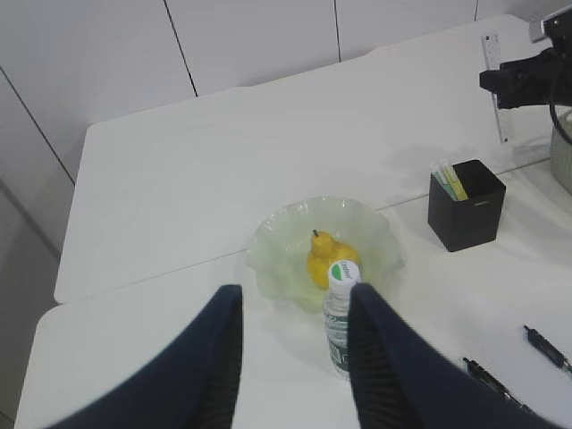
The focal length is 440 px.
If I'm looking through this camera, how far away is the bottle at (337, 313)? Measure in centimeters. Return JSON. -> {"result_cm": 46}
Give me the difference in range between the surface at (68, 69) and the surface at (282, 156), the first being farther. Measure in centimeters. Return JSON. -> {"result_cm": 15}
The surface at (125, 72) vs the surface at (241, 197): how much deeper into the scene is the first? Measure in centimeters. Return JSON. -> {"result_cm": 26}
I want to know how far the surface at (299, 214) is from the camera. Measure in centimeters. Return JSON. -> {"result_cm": 71}
